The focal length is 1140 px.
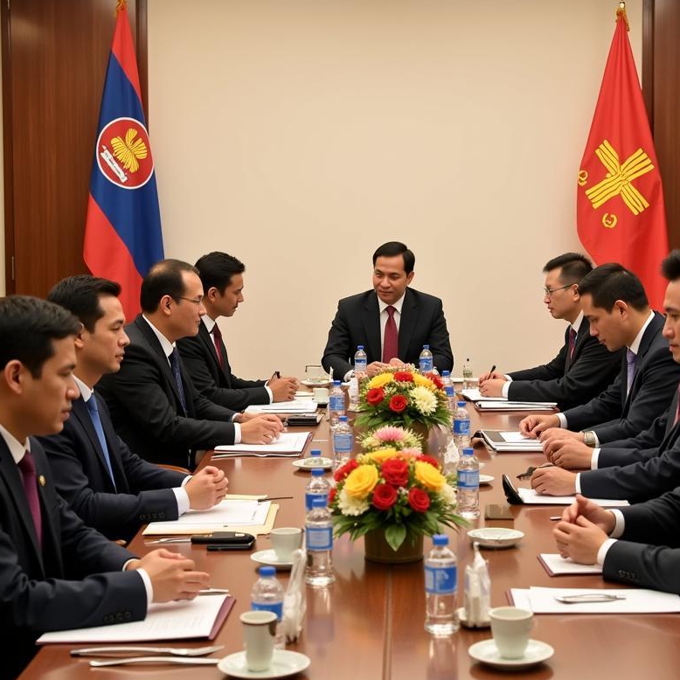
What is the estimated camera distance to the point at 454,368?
764 cm

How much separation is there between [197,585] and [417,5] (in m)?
5.93

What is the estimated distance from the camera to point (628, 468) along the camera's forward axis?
362 cm

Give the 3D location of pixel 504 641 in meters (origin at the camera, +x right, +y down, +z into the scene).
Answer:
(0.31, 0.56, 2.10)

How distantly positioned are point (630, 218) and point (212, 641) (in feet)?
19.2

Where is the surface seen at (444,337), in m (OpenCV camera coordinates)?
(0.63, -0.01, 6.88)

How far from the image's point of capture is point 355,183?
25.6 ft

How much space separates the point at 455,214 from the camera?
7.79 metres

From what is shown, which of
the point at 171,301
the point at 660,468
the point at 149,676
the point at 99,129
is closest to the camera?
the point at 149,676

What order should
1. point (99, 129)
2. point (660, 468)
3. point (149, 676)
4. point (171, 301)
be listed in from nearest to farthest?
point (149, 676) < point (660, 468) < point (171, 301) < point (99, 129)

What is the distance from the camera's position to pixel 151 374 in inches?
189

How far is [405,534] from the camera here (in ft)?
8.61

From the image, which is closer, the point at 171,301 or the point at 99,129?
the point at 171,301

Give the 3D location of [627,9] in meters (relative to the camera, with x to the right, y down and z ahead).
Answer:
(1.95, -2.24, 7.60)

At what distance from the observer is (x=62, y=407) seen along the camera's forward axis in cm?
260

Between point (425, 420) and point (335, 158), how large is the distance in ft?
12.7

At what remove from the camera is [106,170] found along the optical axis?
24.8 feet

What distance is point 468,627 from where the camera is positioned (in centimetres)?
231

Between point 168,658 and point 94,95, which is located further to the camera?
point 94,95

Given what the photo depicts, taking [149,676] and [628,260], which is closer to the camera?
[149,676]

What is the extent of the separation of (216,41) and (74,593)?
591cm

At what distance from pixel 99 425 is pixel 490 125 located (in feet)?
15.4

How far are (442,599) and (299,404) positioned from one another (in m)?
3.47
